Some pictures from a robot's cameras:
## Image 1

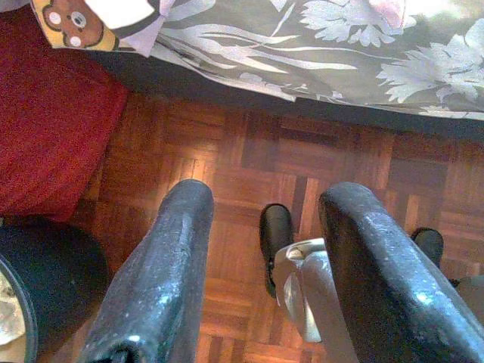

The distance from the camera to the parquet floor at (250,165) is 27 in.
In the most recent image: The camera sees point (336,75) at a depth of 15 in.
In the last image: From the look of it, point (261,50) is 14 in from the camera.
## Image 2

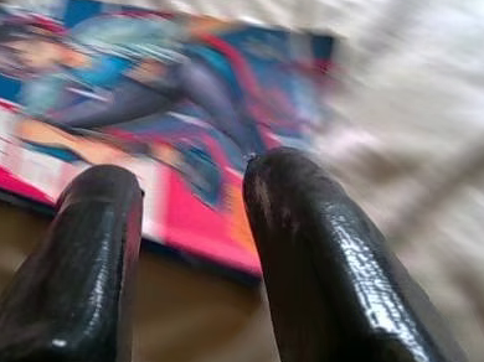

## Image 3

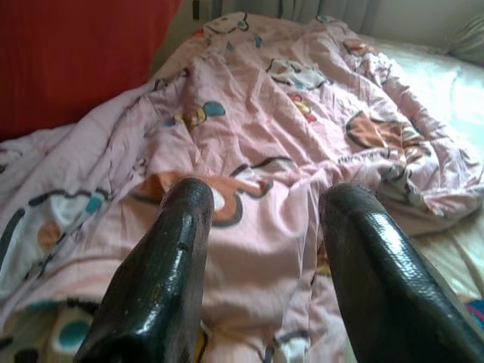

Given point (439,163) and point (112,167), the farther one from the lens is point (439,163).
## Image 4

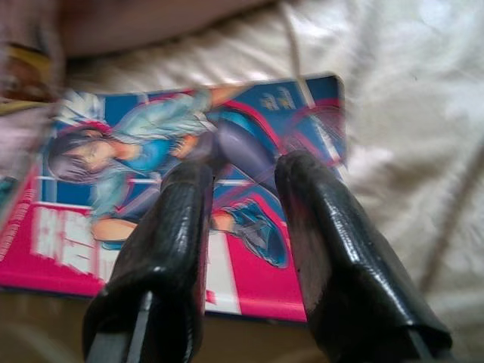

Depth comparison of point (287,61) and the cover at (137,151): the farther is point (287,61).
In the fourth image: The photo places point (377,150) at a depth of 7 in.
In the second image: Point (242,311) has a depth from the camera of 8 in.
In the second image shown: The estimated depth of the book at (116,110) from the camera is 10 in.
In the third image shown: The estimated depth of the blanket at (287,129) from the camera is 26 in.
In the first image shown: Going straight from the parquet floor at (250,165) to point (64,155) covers 14 in.
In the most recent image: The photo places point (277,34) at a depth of 11 in.
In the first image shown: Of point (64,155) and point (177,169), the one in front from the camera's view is point (64,155).
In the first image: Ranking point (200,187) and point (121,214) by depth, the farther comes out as point (121,214).
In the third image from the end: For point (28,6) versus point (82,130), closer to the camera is point (82,130).
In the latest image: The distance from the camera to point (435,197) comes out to 7 in.
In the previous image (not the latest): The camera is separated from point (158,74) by 32 in.
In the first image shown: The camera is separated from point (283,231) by 25 in.
